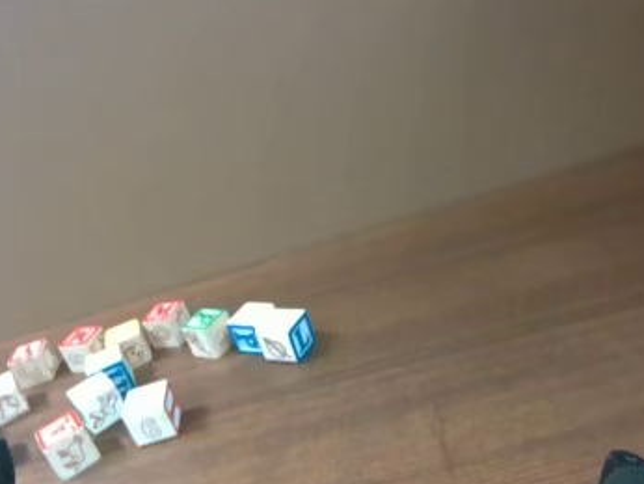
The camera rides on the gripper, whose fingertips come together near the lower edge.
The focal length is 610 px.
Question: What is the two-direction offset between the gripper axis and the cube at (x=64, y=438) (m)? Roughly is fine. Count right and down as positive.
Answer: [-0.16, 0.21]

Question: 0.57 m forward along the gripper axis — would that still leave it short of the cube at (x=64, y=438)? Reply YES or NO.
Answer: NO

